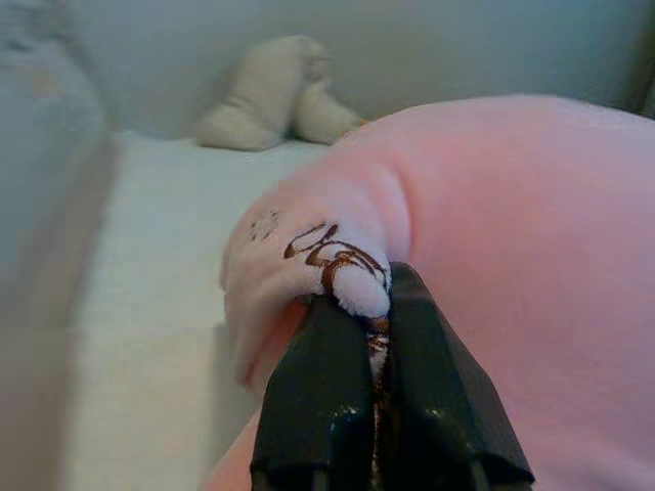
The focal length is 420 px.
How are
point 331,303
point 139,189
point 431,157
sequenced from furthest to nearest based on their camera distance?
point 139,189 > point 431,157 > point 331,303

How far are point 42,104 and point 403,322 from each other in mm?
730

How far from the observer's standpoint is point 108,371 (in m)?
0.38

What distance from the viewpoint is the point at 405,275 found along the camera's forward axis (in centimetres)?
8.4

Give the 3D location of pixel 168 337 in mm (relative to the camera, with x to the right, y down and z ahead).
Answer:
(-169, 93, 430)

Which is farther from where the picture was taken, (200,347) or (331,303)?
(200,347)

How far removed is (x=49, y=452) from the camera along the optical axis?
0.31 meters

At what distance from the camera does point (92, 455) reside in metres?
0.31

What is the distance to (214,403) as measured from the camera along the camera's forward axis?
36.0cm

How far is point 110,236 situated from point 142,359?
0.29m

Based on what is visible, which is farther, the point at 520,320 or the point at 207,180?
the point at 207,180

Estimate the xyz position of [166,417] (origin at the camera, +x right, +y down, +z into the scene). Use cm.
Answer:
(-13.6, 14.1, 34.3)

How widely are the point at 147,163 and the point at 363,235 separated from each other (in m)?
0.96

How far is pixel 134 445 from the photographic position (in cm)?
32.0

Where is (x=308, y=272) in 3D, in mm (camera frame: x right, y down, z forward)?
(-4, 5, 76)

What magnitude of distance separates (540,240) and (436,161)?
0.133 feet

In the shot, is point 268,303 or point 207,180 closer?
point 268,303

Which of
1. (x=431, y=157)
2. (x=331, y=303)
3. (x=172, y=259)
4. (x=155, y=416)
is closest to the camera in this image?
(x=331, y=303)

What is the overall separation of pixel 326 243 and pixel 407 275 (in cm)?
1.8

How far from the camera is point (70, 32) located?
0.92 meters

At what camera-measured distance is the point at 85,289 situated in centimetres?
49.0

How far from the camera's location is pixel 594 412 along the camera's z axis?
8.3 centimetres

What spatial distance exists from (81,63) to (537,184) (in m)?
1.10
